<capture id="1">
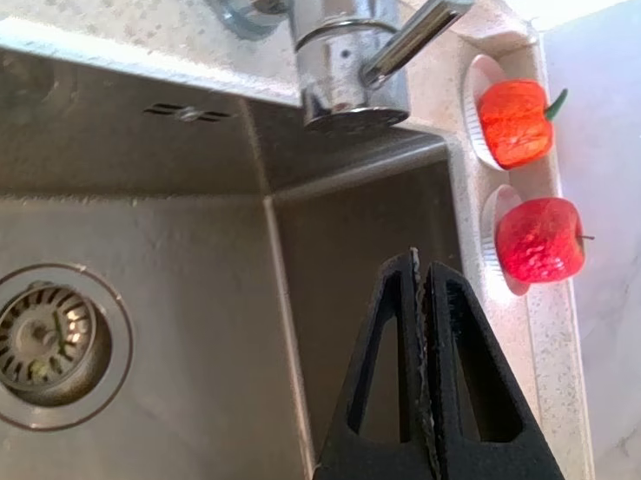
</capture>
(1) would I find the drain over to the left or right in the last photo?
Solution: left
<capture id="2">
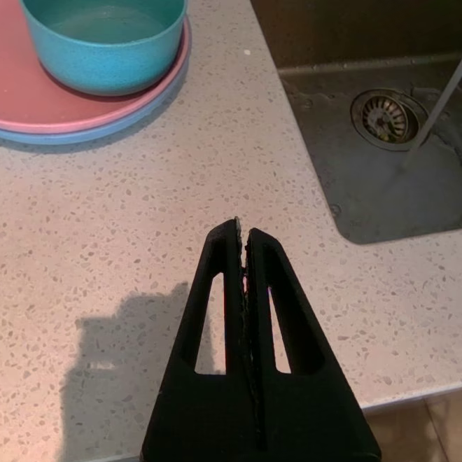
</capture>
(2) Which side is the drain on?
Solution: right
